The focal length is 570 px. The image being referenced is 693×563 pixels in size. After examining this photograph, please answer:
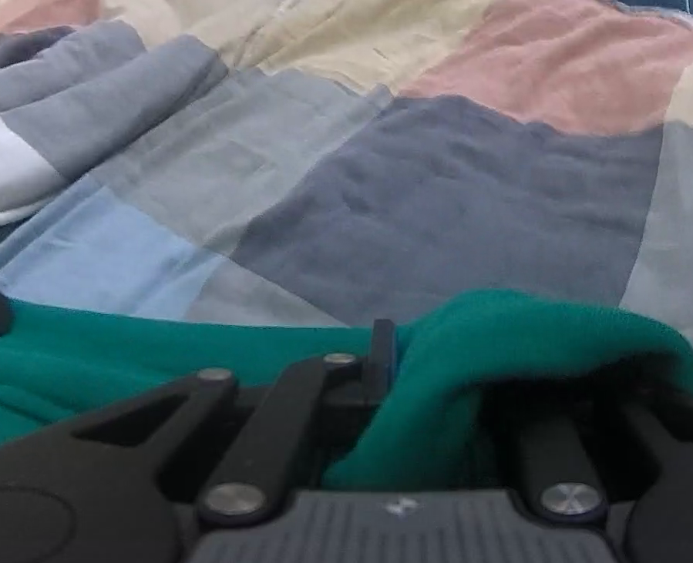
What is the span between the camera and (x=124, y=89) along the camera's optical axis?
43.2 cm

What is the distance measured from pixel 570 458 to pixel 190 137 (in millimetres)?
401

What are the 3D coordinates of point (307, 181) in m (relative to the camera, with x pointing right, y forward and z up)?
(-0.023, 0.329, 0.058)

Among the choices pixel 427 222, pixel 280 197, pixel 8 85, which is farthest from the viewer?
pixel 8 85

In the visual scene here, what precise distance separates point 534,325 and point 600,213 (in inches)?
7.16

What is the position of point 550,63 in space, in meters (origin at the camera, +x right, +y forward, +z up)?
(0.136, 0.348, 0.145)

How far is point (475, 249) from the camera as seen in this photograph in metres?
0.249

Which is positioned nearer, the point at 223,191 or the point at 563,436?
the point at 563,436

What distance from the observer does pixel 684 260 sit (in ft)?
0.648

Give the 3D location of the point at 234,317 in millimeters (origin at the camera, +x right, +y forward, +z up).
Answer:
(-52, 264, -17)

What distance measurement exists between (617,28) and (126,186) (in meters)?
0.376

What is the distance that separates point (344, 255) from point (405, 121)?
121 mm

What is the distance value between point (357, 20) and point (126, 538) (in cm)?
50.7

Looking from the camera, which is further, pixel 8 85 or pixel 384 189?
pixel 8 85

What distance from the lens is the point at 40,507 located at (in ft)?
0.183

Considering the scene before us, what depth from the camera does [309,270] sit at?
10.75 inches

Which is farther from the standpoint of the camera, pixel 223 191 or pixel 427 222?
pixel 223 191

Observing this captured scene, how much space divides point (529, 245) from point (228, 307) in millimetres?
141

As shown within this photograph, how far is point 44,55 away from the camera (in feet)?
1.389

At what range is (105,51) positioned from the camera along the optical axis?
0.456 m

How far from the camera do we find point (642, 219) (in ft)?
0.731

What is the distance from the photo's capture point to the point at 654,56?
313mm

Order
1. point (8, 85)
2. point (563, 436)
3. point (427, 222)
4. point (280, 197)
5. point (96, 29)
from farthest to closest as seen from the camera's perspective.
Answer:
1. point (96, 29)
2. point (8, 85)
3. point (280, 197)
4. point (427, 222)
5. point (563, 436)
